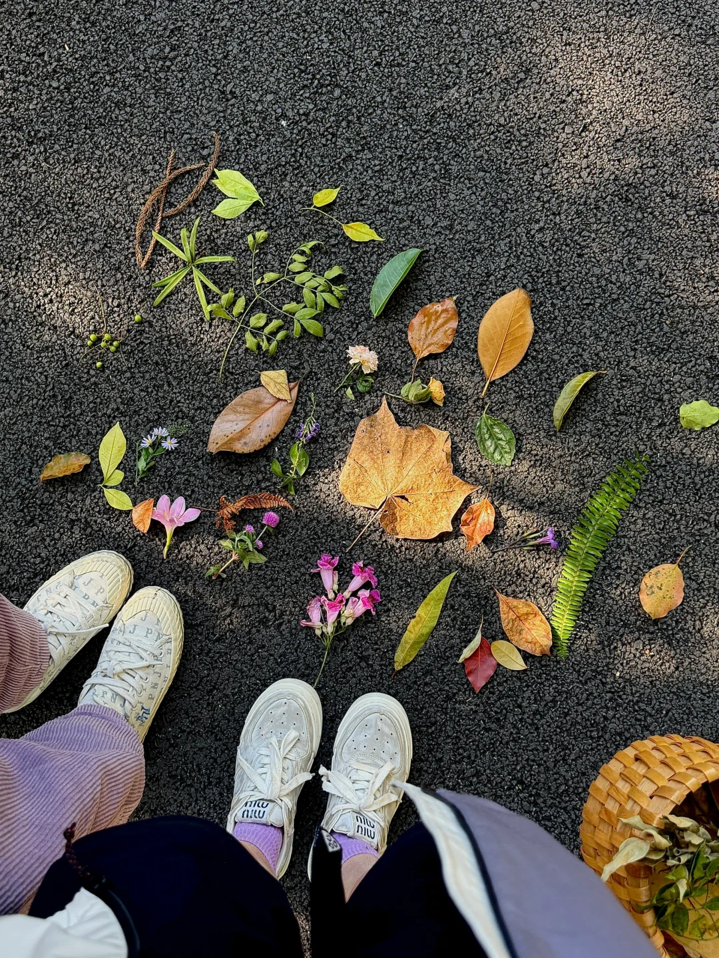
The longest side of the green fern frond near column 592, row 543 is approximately 27.0 cm.
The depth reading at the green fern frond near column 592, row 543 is 102.4 cm.
